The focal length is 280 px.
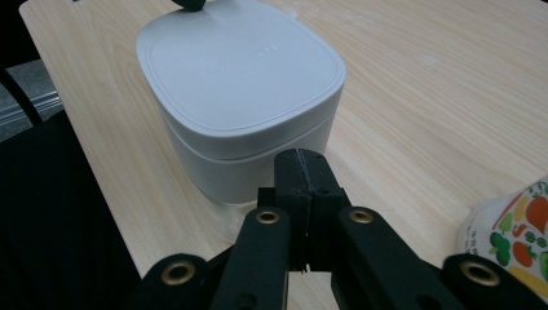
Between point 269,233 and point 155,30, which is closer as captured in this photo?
point 269,233

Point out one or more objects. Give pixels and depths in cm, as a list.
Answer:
- container (242, 97): 10.3 cm
- salt bag (511, 233): 13.7 cm

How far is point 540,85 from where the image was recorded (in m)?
0.292

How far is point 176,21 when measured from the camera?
0.129 meters

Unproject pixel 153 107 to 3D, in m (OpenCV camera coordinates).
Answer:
(-0.108, -0.042, 0.253)

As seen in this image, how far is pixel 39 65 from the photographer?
1149 millimetres

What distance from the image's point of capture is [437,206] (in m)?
0.207

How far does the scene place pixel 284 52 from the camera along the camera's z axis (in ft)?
0.389

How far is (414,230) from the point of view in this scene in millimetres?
195

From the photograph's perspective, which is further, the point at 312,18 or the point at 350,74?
the point at 312,18

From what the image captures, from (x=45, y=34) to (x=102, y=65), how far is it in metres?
0.094

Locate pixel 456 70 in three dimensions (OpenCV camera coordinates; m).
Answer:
(0.198, -0.091, 0.301)

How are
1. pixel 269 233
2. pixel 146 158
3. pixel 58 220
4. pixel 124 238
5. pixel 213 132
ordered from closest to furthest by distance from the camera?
pixel 269 233
pixel 213 132
pixel 124 238
pixel 146 158
pixel 58 220

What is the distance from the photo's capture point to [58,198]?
0.261 meters

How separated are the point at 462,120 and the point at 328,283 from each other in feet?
0.648

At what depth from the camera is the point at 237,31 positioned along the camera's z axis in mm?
126

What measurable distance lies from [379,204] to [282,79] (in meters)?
0.138

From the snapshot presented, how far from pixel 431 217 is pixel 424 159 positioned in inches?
2.04
